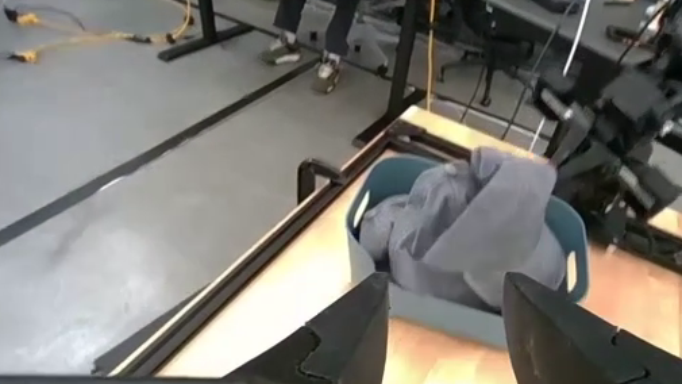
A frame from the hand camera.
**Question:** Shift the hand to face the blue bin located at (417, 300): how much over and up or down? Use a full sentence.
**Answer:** Before approaching the blue bin located at (417, 300), the arm must first move 0.0 cm to the left and 20.0 cm down.

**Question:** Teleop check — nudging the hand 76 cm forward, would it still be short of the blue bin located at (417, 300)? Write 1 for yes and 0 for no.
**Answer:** 0

